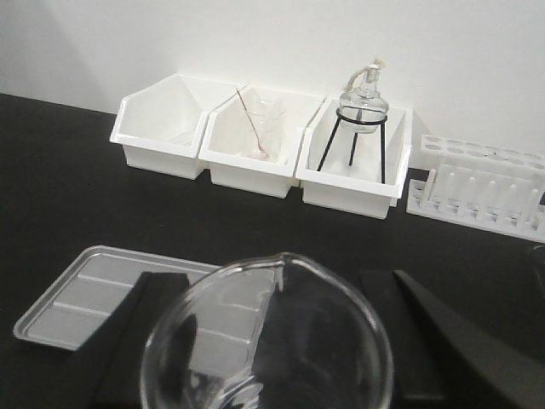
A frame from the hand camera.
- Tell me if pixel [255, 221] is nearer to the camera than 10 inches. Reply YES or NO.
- NO.
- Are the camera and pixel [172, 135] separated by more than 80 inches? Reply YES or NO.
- NO.
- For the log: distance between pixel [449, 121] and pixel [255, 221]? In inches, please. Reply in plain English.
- roughly 16.0 inches
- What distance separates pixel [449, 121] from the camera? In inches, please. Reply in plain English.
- Somewhere near 29.9 inches.
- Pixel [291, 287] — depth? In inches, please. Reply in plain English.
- Somewhere near 4.4 inches.
